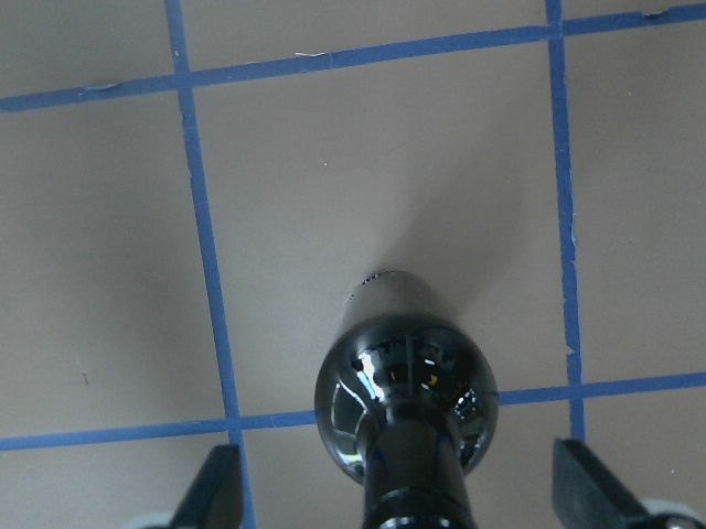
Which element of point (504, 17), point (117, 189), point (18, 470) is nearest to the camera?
point (504, 17)

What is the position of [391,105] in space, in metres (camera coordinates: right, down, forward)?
(0.020, -0.101, 0.331)

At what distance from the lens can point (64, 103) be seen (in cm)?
34.0

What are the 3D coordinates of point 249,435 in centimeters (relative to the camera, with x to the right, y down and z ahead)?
(-7.9, 12.6, 36.6)

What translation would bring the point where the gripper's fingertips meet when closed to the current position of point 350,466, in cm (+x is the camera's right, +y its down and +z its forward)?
(-1.4, 2.0, 3.9)

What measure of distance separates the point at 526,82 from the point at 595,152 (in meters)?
0.064

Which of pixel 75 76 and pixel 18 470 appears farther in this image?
pixel 18 470

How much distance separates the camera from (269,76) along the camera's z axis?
0.332 m

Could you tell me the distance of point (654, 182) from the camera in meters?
0.331

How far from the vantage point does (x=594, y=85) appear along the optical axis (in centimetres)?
32.4

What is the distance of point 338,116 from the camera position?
33.4cm

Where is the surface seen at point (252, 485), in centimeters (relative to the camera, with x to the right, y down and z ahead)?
(-7.9, 16.4, 37.1)

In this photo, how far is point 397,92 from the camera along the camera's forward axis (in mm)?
330

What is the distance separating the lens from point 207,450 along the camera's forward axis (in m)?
0.369

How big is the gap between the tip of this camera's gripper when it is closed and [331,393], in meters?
0.046

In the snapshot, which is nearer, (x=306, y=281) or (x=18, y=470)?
(x=306, y=281)

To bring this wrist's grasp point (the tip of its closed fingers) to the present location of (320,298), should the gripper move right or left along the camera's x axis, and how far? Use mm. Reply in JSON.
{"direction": "left", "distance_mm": 38}

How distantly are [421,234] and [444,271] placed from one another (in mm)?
30

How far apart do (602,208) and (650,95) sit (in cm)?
7.7

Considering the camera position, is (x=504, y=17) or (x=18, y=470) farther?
(x=18, y=470)

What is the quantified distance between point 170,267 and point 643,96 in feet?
1.089

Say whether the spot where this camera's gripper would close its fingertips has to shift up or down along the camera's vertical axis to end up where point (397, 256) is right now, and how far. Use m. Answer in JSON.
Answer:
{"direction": "up", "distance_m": 0.063}

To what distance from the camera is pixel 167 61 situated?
1.094ft

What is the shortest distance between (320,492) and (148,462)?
12.8 centimetres

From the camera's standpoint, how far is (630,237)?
0.336m

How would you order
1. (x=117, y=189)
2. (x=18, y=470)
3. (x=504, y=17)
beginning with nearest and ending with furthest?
(x=504, y=17) → (x=117, y=189) → (x=18, y=470)

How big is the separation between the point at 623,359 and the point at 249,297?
26.0 cm
